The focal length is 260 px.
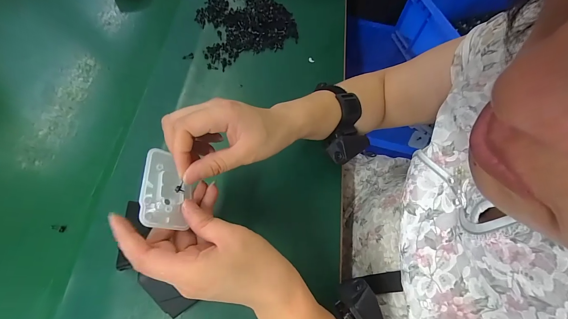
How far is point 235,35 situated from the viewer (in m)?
0.444

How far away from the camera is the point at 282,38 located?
447 mm

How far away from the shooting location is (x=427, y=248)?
24.4 cm

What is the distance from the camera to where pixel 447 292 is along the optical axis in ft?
0.702

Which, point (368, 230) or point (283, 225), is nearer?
point (283, 225)

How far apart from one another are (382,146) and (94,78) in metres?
0.546

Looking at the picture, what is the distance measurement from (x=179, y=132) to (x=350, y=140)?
202mm

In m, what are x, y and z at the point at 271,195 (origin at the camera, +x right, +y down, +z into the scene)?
(-0.015, 0.045, 0.328)

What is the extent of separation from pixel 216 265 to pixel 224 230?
3.1 centimetres

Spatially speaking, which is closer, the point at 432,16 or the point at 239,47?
the point at 239,47

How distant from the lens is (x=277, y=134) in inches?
9.95

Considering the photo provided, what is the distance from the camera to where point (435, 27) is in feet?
1.941

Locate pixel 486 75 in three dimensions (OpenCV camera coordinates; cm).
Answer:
(17.4, -7.2, 22.6)

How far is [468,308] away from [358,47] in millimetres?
692

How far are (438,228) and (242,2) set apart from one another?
0.470 meters

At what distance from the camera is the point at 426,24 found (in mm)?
583

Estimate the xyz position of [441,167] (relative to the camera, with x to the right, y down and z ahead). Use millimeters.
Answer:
(156, 8, 260)

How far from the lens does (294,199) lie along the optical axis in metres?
0.329

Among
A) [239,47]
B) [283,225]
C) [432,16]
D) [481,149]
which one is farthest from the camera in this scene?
[432,16]

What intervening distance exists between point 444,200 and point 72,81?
0.512 metres

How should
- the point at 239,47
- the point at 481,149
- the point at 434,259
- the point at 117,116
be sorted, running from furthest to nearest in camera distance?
the point at 239,47 → the point at 117,116 → the point at 434,259 → the point at 481,149

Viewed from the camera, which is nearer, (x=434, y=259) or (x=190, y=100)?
(x=434, y=259)

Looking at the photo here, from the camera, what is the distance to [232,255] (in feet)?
0.626
